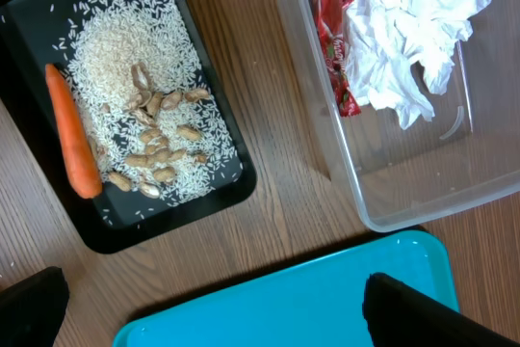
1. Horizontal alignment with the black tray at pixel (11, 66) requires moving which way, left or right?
Left.
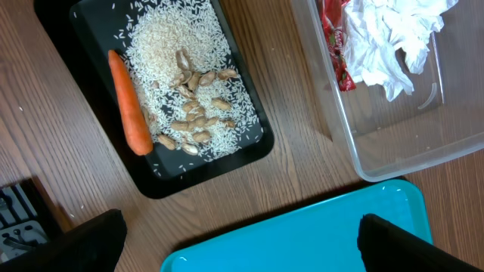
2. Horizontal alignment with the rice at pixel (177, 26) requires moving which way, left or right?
Left.
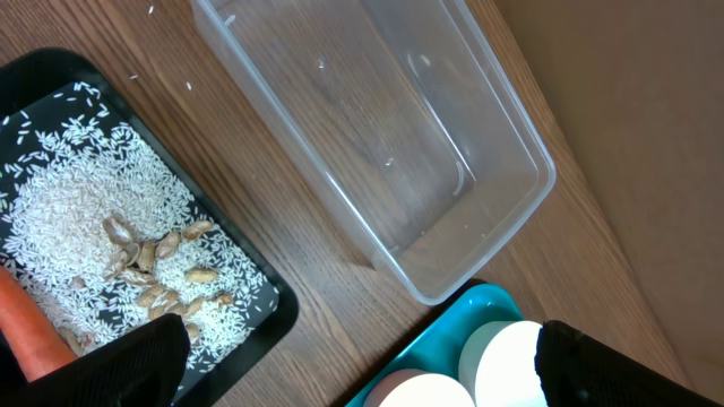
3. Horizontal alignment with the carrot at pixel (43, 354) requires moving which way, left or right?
Left.
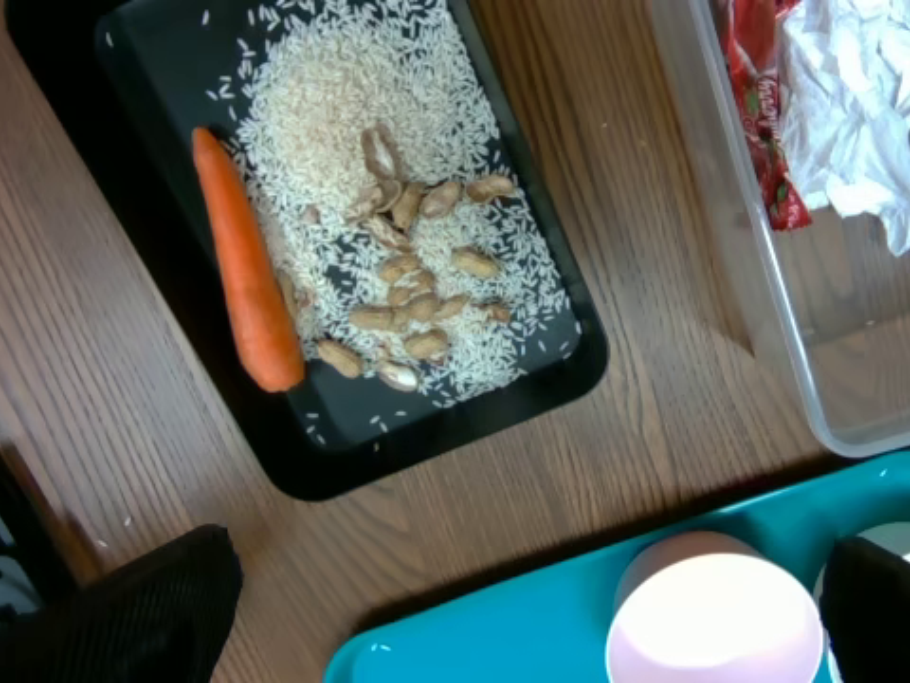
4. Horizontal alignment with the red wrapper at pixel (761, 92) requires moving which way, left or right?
Right.
